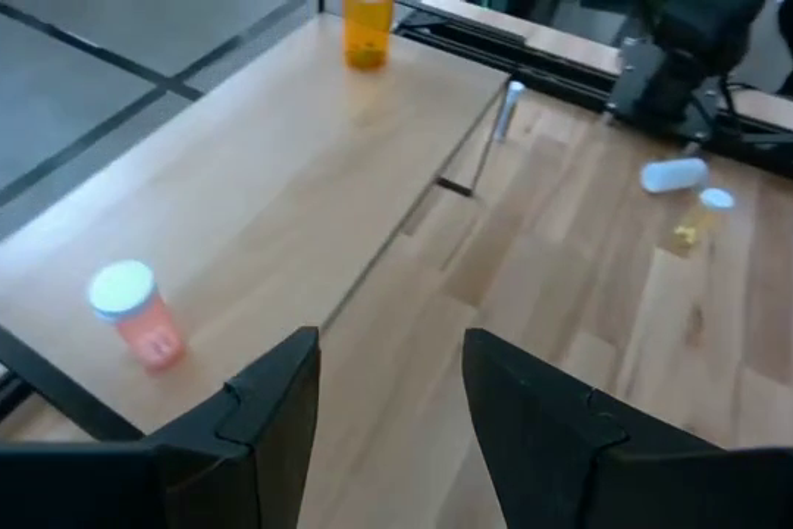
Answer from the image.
fingertip-to-pink bottle at pixel <127, 301> distance (millimeters) = 135
fingertips to the orange bottle at pixel <359, 27> (millimeters; positive means right and up and forward) = (-10, 110, 343)
